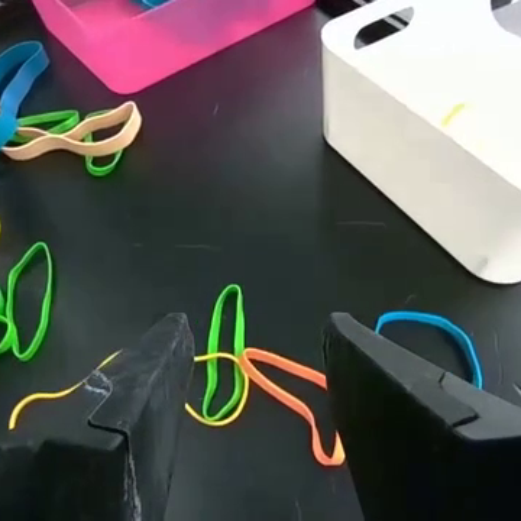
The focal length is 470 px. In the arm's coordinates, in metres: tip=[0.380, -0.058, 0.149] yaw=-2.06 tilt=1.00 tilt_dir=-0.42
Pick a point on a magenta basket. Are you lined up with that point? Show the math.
Magenta basket: at (132, 41)
Where the gripper would land if it went straight down: (275, 477)
Offset right in the image ≈ -0.089 m
Offset up in the image ≈ 0.305 m
Image right, in the arm's axes = (cos(yaw), sin(yaw)) = (cos(-2.06), sin(-2.06)) = (-0.470, -0.883)
Image up, in the arm's axes = (-sin(yaw), cos(yaw)) = (0.883, -0.470)
Move = offset right * image right + offset up * image up = -0.089 * (-0.470, -0.883) + 0.305 * (0.883, -0.470) = (0.311, -0.065) m
Target = tip + move = (0.380, -0.058) + (0.311, -0.065) = (0.691, -0.123) m
Distance to move = sqrt(0.311^2 + (-0.065)^2) = 0.318 m
Lined up (within 0.02 m)? 0.318 >= 0.02, so no
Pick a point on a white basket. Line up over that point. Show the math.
White basket: at (508, 149)
Where the gripper would land if it went straight down: (275, 477)
Offset right in the image ≈ 0.178 m
Offset up in the image ≈ 0.206 m
Image right, in the arm's axes = (cos(yaw), sin(yaw)) = (cos(-2.06), sin(-2.06)) = (-0.470, -0.883)
Image up, in the arm's axes = (-sin(yaw), cos(yaw)) = (0.883, -0.470)
Move = offset right * image right + offset up * image up = 0.178 * (-0.470, -0.883) + 0.206 * (0.883, -0.470) = (0.098, -0.254) m
Target = tip + move = (0.380, -0.058) + (0.098, -0.254) = (0.478, -0.312) m
Distance to move = sqrt(0.098^2 + (-0.254)^2) = 0.272 m
Already lined up (within 0.02 m)? 0.272 >= 0.02, so no
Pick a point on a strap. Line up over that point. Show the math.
Strap: at (23, 58)
Where the gripper would land if it went straight down: (275, 477)
Offset right in the image ≈ -0.210 m
Offset up in the image ≈ 0.362 m
Image right, in the arm's axes = (cos(yaw), sin(yaw)) = (cos(-2.06), sin(-2.06)) = (-0.470, -0.883)
Image up, in the arm's axes = (-sin(yaw), cos(yaw)) = (0.883, -0.470)
Move = offset right * image right + offset up * image up = -0.210 * (-0.470, -0.883) + 0.362 * (0.883, -0.470) = (0.418, 0.015) m
Target = tip + move = (0.380, -0.058) + (0.418, 0.015) = (0.798, -0.043) m
Distance to move = sqrt(0.418^2 + 0.015^2) = 0.418 m
Already lined up (within 0.02 m)? 0.418 >= 0.02, so no
